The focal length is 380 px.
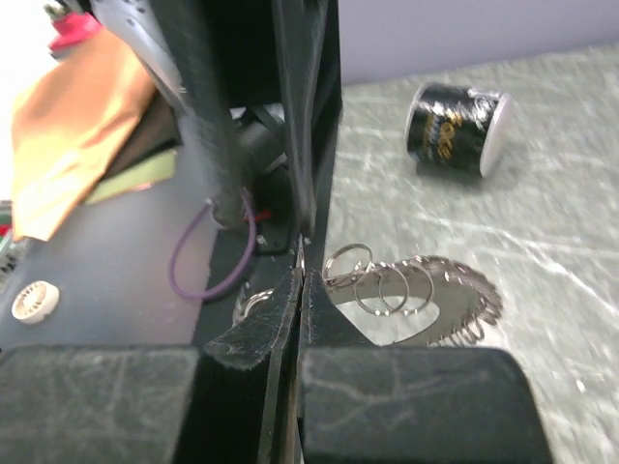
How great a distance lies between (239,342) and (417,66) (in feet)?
2.330

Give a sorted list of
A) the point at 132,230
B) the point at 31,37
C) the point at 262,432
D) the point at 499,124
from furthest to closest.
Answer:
the point at 31,37 → the point at 132,230 → the point at 499,124 → the point at 262,432

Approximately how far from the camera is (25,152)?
727mm

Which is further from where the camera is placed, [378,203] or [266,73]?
[378,203]

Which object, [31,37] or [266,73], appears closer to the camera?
[266,73]

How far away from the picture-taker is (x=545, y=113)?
53.7 centimetres

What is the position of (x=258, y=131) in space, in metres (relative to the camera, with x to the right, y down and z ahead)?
(-0.069, -0.118, 0.455)

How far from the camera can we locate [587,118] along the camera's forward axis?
51.2cm

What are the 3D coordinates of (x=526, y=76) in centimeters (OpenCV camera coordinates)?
(33.0, -24.1, 59.2)

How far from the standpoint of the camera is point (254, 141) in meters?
0.453

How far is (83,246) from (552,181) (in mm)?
704

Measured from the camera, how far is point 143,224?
617mm

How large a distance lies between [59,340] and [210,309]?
0.231m

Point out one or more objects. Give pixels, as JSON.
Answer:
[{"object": "thin silvery chain keyring", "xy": [387, 290]}]

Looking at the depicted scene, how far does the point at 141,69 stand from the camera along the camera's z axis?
2.657 ft

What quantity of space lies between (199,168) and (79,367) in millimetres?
667

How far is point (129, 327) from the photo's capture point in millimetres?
504

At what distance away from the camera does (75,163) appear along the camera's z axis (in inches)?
27.52
